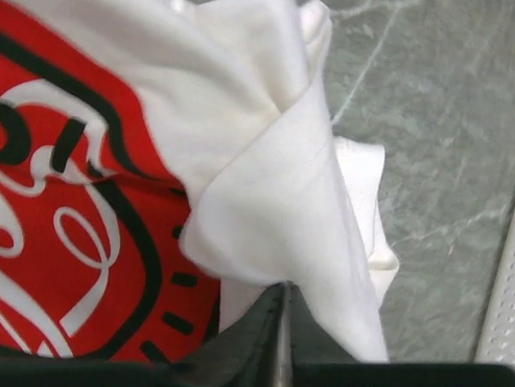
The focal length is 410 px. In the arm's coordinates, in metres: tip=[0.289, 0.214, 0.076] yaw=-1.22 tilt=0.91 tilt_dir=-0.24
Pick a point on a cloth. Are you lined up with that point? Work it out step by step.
Cloth: at (141, 122)
Spot straight below the gripper: (211, 264)
Error right in the image ~ -0.038 m
Error up in the image ~ 0.062 m
Image right, in the arm's axes = (cos(yaw), sin(yaw)) = (cos(-1.22), sin(-1.22)) = (0.344, -0.939)
Image up, in the arm's axes = (-sin(yaw), cos(yaw)) = (0.939, 0.344)
Move = error right * image right + error up * image up = -0.038 * (0.344, -0.939) + 0.062 * (0.939, 0.344) = (0.045, 0.057) m
Goal = tip + move = (0.289, 0.214) + (0.045, 0.057) = (0.334, 0.271) m
Length of the move = sqrt(0.045**2 + 0.057**2) = 0.073 m
Lined up (within 0.02 m)? 0.073 >= 0.02, so no
